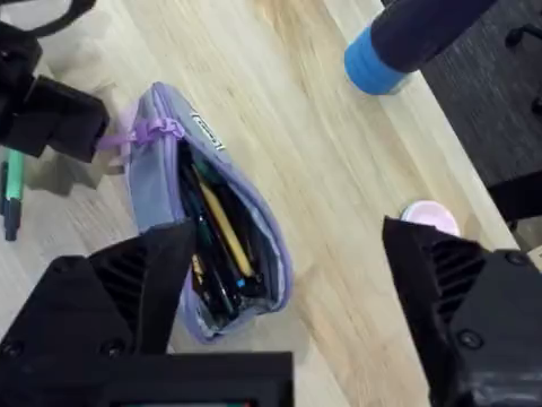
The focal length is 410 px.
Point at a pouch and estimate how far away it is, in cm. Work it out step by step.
Pixel: (208, 242)
Edges: (142, 97), (253, 316)
Apparent size = sqrt((253 - 142)^2 + (316 - 97)^2) = 246 px
True size: about 20.2 cm
Distance from the camera = focal length * true size / apparent size = 410 * 20.2 / 246 = 33.7 cm
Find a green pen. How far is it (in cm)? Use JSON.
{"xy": [14, 192], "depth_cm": 33.0}
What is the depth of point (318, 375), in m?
0.404
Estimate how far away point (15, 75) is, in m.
0.234
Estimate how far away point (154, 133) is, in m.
0.299
